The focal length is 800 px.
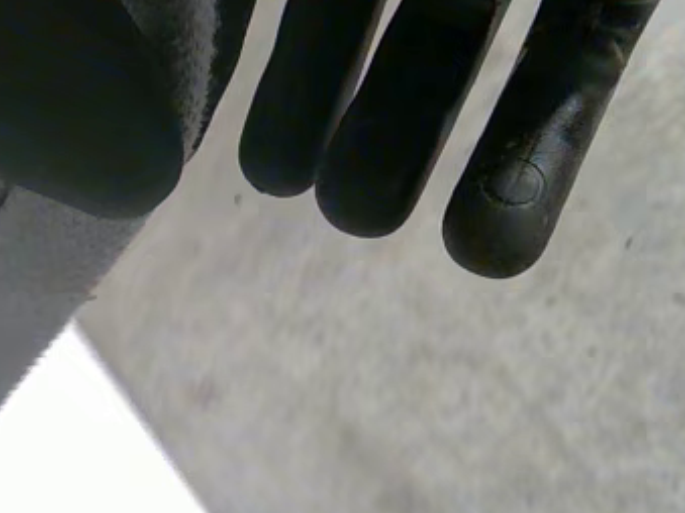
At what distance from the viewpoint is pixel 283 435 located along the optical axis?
2.409ft

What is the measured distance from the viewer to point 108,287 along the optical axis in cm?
78.1

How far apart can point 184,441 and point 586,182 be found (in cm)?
43.1

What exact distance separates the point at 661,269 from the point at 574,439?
6.02 inches

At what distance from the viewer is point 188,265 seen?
75.9 centimetres

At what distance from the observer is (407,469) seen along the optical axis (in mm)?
706

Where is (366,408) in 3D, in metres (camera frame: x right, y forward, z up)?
(0.020, 0.716, -0.136)

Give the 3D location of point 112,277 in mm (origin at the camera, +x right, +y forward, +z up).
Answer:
(-231, 779, -21)

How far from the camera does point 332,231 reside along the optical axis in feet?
2.377

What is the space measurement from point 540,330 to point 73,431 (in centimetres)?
40.5

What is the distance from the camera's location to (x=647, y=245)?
662 mm

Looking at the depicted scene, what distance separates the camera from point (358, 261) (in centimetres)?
71.9

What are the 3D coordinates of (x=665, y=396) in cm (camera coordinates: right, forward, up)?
(25.3, 65.8, -11.1)

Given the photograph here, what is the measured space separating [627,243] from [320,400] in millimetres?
291

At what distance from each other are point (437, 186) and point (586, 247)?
0.131 m

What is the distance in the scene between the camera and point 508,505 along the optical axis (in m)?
0.686

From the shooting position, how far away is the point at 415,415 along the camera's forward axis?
0.705m

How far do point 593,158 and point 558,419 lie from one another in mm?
215
